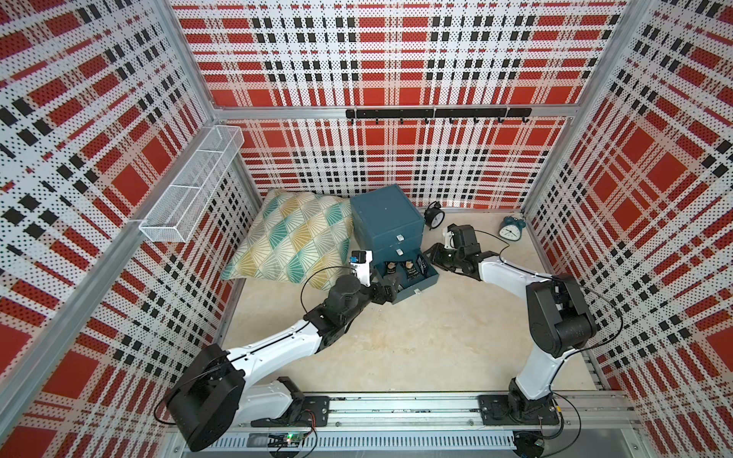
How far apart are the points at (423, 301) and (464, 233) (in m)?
0.315
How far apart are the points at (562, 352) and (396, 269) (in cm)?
60.0
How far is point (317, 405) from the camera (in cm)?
75.9
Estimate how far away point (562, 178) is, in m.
1.045
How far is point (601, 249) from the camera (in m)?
0.859
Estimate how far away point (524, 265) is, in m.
1.056
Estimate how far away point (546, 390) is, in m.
0.619
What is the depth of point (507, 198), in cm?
123.6
